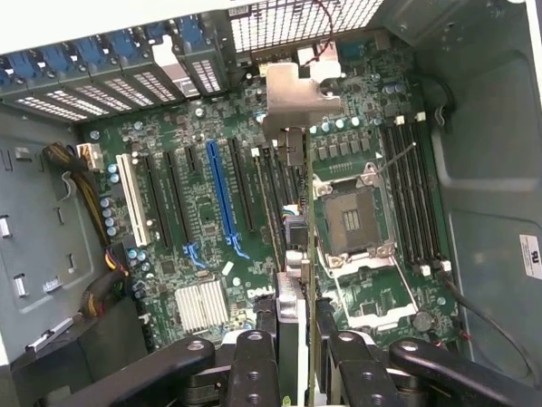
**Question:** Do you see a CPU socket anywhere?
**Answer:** yep

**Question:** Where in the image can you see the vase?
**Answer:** not in the image

